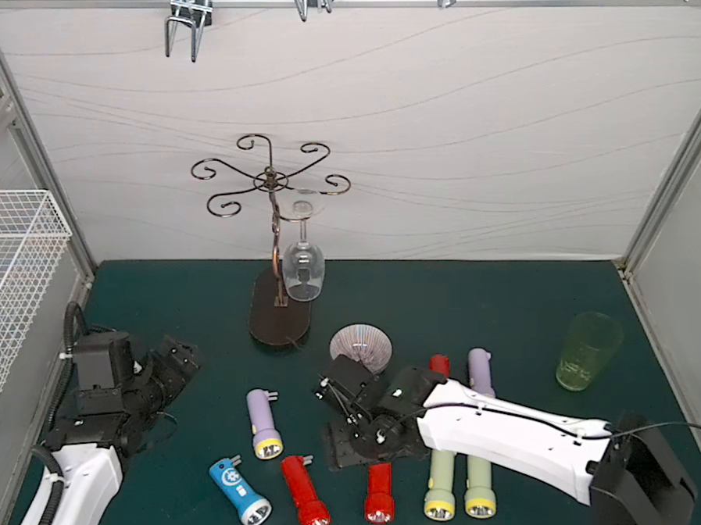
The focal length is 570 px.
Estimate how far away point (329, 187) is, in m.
0.90
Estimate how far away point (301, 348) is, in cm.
110.9
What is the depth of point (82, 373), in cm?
63.5
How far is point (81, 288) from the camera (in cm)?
126.0
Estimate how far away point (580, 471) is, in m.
0.49
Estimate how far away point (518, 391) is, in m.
1.01
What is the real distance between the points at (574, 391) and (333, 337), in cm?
45.0
